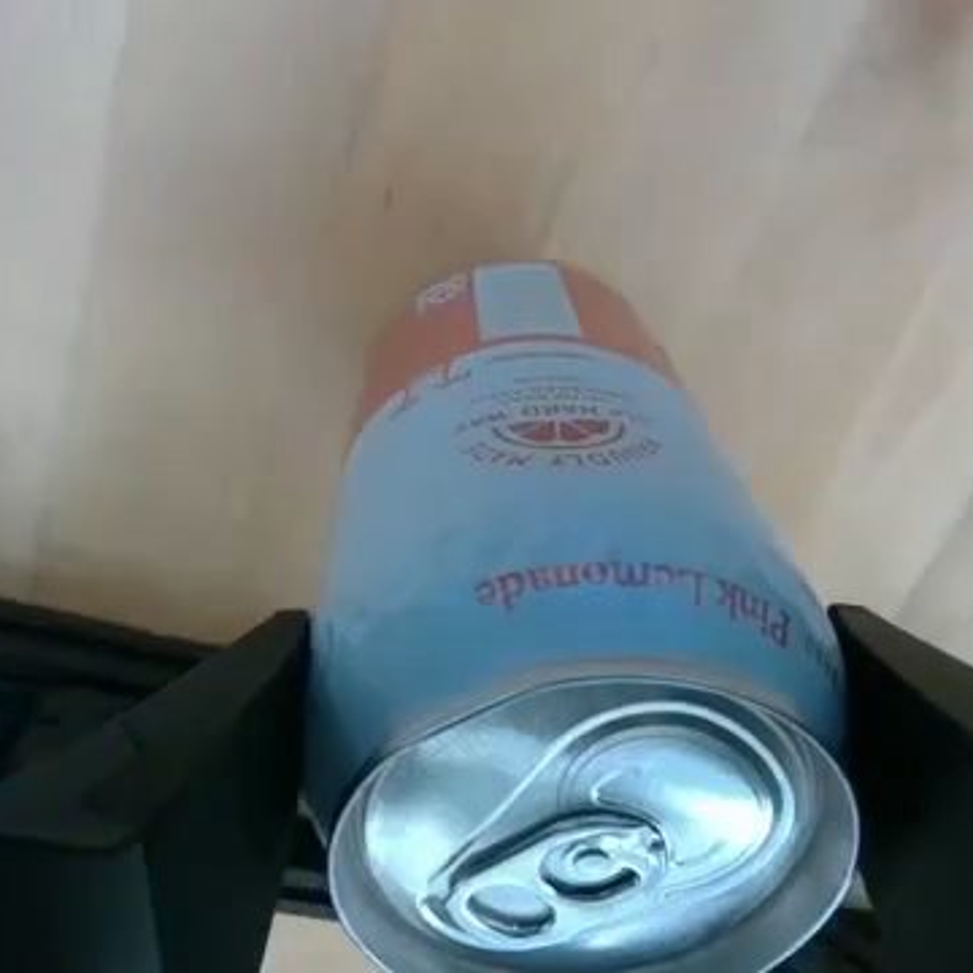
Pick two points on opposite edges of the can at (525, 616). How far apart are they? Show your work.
Actual size ≈ 5.6 cm
Opposite edges: (314, 616), (825, 616)
Size in pixels = 825 − 314 = 511 px
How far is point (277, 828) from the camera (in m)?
0.09
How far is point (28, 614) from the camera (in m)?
0.22
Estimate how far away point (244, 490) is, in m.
0.22
